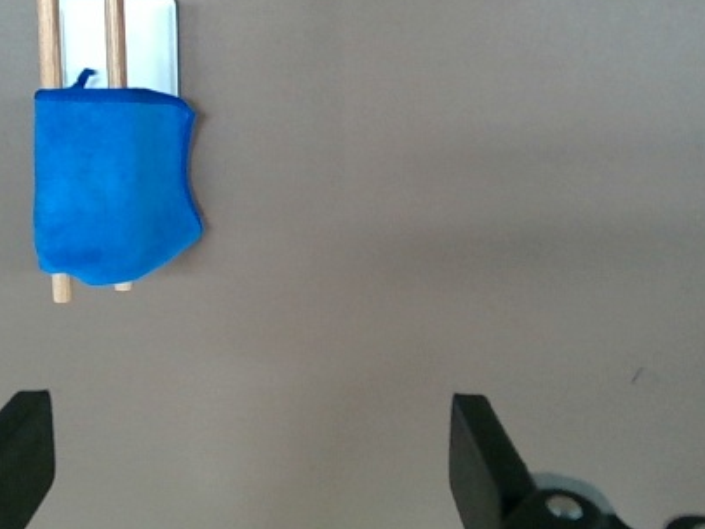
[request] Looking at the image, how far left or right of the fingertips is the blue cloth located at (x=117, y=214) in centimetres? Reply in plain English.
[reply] From here, 12.8 cm to the left.
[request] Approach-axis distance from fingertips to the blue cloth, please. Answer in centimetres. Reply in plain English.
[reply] Close to 36.3 cm.
